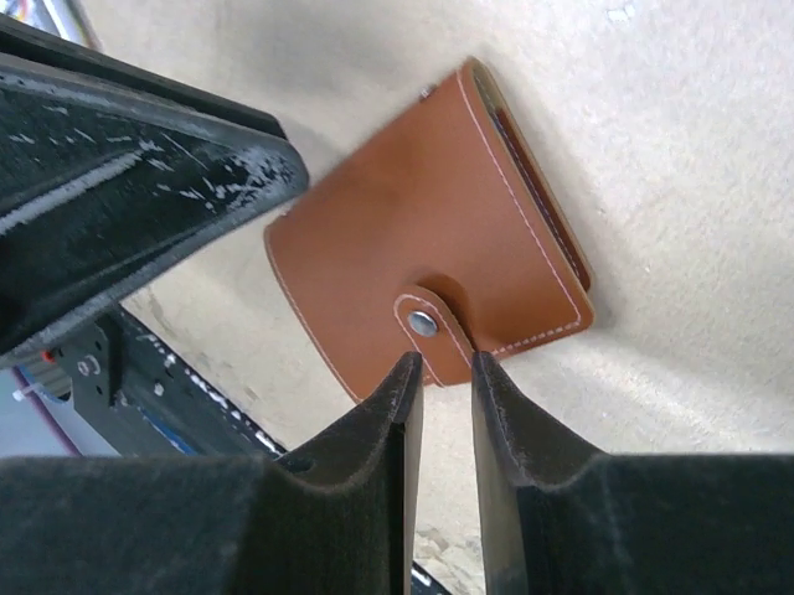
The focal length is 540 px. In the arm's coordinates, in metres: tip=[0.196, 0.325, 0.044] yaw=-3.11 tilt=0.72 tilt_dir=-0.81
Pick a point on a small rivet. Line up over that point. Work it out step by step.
Small rivet: pixel (421, 322)
Where the gripper would land: (470, 342)
Gap right in the image ≈ -0.016 m
Gap up in the image ≈ 0.004 m
Image right, in the arm's axes = (cos(yaw), sin(yaw)) = (cos(-3.11), sin(-3.11)) = (-1.000, -0.032)
Image up, in the arm's axes = (-sin(yaw), cos(yaw)) = (0.032, -1.000)
Move = gap right * image right + gap up * image up = -0.016 * (-1.000, -0.032) + 0.004 * (0.032, -1.000) = (0.016, -0.003) m
Goal = tip + move = (0.196, 0.325) + (0.016, -0.003) = (0.212, 0.322) m
Distance to move = sqrt(0.016^2 + (-0.003)^2) = 0.016 m
Lined up already (within 0.02 m)? 0.016 < 0.02, so yes
